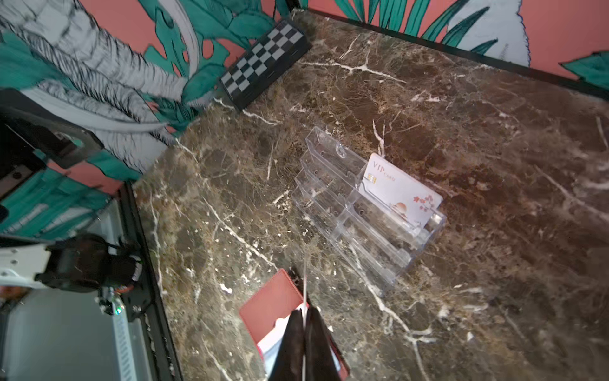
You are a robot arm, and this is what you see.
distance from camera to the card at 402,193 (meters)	0.23
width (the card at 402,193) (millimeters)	42
